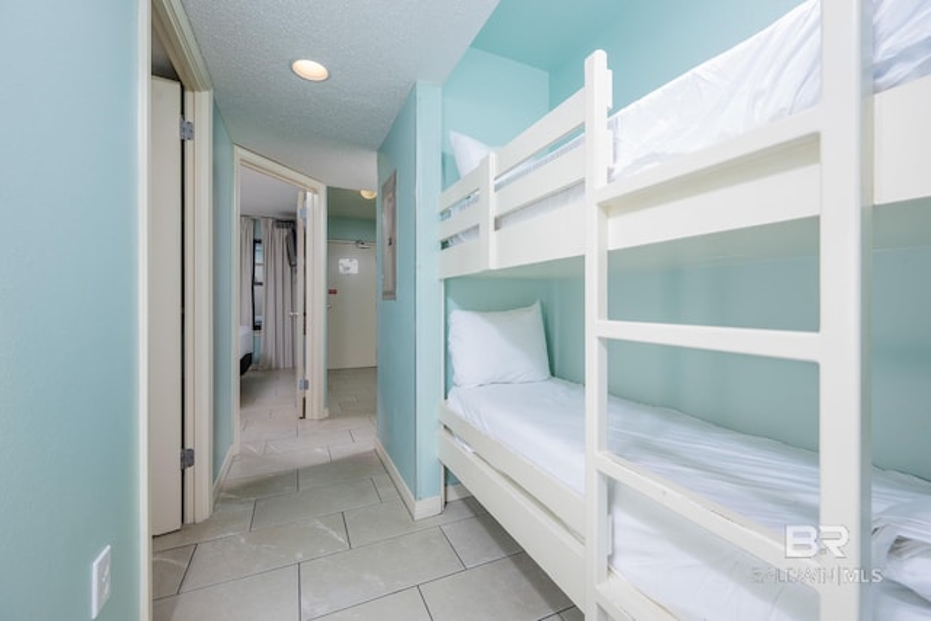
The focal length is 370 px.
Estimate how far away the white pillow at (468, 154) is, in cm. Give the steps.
Edges: (461, 133), (461, 176)
True span ≈ 20.3 cm
Apparent span = 176 − 133 = 43 px
Depth = focal length × true span ÷ apparent span = 370 × 20.3 ÷ 43 = 174.7 cm
